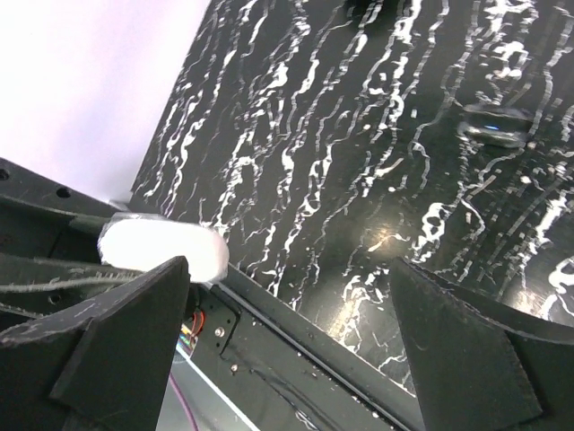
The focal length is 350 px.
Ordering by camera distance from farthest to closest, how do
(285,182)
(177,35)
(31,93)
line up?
(177,35), (31,93), (285,182)

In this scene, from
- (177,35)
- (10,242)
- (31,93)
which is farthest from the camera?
(177,35)

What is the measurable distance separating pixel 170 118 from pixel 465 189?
1.715 ft

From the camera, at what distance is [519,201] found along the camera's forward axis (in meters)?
0.354

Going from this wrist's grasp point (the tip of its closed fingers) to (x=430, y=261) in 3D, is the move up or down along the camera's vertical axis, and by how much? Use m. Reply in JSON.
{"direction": "down", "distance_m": 0.028}

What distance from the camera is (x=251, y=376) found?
0.483 metres

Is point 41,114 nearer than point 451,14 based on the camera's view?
No

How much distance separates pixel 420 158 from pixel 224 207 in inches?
11.79

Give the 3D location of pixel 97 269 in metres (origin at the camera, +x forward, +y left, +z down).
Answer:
(0.184, 0.102, 0.027)

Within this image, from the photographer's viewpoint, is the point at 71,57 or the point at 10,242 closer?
the point at 10,242

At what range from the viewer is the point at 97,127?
640mm

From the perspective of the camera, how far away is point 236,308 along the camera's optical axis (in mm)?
514

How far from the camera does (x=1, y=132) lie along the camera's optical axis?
541 millimetres

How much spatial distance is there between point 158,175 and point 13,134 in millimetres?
226

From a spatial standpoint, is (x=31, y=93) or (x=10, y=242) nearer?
(x=10, y=242)

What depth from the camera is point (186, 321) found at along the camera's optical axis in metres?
0.548

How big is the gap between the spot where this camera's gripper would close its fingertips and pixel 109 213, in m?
0.120

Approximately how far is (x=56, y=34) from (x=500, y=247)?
681 mm

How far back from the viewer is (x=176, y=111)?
653mm

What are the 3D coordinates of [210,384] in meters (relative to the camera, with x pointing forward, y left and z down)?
(0.518, 0.119, 0.245)

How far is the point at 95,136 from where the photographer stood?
0.644 m

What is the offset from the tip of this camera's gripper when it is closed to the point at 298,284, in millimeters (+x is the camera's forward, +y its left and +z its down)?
(321, -12, 67)

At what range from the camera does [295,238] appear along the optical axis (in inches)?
19.01

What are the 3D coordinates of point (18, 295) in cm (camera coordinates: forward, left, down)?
(19.1, 15.0, 4.2)

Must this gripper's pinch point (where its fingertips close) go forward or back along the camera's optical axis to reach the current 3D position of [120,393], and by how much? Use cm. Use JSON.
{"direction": "back", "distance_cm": 5.9}

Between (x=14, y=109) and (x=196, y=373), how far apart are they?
0.498m

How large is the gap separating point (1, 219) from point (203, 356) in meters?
0.394
